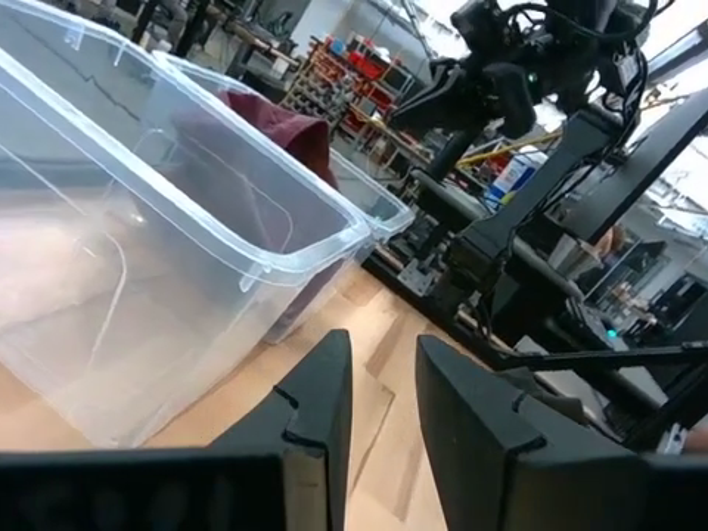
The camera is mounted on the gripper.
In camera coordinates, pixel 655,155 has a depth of 37 in.
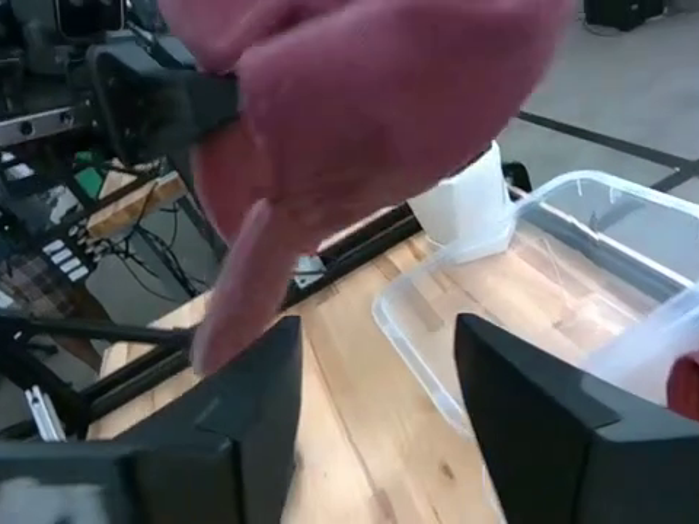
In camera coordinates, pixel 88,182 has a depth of 72 in.
